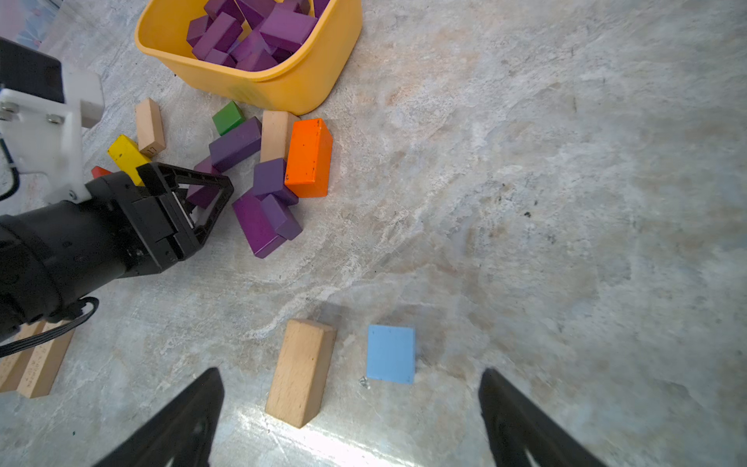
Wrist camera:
Q1. How wide is the orange block at <309, 154>, so I know how far to open the claw? Give it in cm. Leave out the unit.
A1. 4.0

Q2. how wide the blue block at <390, 365> is? Give it in cm. Leave out the unit.
A2. 3.4

Q3. Compare the small purple bar at <284, 222> with the green block at <229, 117>: which one is closer to the camera?
A3. small purple bar

Q4. Tell me how far into the scene the blue block at <390, 365> sits, measured from the camera. Give it in cm. Leave out the unit.
A4. 18.6

